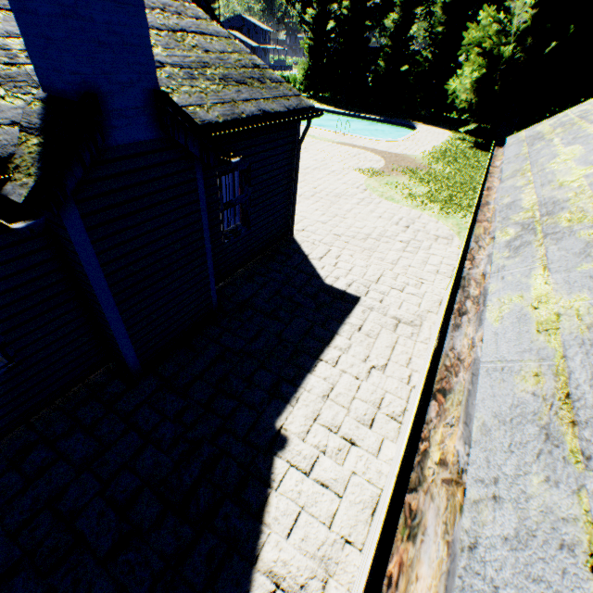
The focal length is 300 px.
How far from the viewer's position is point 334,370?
5512 millimetres

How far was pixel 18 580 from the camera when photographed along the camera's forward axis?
310 centimetres

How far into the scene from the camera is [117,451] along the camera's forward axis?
13.6 ft

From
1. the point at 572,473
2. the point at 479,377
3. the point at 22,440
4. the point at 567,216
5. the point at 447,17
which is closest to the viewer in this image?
the point at 572,473

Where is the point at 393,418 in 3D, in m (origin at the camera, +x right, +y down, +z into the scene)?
(1.59, 2.00, 4.87)

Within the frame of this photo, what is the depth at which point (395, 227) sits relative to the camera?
10461 millimetres

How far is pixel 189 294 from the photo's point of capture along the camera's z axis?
5449 mm

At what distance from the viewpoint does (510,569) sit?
2.45 feet

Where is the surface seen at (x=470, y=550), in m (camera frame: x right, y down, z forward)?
(0.48, 0.70, 0.82)

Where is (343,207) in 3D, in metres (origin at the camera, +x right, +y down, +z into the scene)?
(1.81, -3.46, 11.48)

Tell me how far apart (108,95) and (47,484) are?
4.70m

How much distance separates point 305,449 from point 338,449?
50 cm

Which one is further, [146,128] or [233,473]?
[233,473]

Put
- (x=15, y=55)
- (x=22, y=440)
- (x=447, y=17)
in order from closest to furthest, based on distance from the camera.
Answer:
(x=15, y=55)
(x=22, y=440)
(x=447, y=17)

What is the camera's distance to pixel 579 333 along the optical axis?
1.24 meters

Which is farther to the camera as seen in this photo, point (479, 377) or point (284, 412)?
point (284, 412)

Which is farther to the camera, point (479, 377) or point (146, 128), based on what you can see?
point (146, 128)

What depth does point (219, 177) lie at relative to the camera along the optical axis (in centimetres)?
578

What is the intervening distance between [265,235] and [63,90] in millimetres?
5444

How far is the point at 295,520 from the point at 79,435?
3.24 m

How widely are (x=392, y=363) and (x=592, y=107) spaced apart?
530cm

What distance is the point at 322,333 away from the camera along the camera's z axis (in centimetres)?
622

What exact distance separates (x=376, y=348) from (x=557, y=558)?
5.39 m
